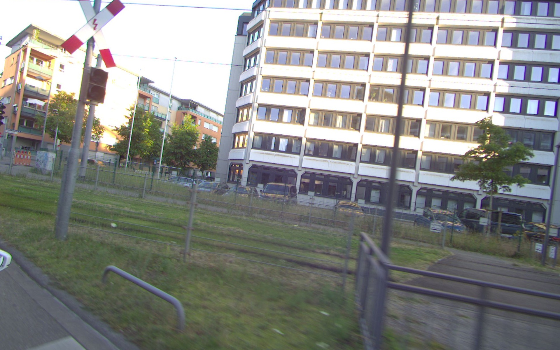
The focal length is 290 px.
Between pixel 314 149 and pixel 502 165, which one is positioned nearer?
pixel 502 165

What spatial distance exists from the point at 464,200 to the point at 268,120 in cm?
2182

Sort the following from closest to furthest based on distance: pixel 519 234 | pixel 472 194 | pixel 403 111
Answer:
pixel 403 111 < pixel 519 234 < pixel 472 194

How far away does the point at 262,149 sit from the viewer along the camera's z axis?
107ft

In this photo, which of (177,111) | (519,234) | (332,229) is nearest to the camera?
(332,229)

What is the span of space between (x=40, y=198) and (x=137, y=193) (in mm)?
4370

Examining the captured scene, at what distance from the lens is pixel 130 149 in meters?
29.0

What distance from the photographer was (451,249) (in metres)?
11.7

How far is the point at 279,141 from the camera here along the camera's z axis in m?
32.3

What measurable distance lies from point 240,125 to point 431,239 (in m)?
26.0

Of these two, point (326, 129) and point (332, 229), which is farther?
point (326, 129)

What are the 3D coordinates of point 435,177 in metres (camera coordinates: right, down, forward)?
(15.49, -0.53, 28.84)

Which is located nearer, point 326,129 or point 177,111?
point 326,129

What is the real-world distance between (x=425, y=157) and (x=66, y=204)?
3105 cm

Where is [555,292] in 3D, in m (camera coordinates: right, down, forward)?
(6.30, 2.42, 6.60)

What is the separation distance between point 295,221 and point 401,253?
4.58 meters

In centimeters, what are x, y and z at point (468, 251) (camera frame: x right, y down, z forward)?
(785, 277, 1203)

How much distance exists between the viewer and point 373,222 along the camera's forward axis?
13.6m

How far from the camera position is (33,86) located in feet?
126

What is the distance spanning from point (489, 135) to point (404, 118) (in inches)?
559

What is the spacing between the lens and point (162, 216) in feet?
29.5

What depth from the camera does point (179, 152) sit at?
33915 mm

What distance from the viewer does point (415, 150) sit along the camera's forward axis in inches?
1155
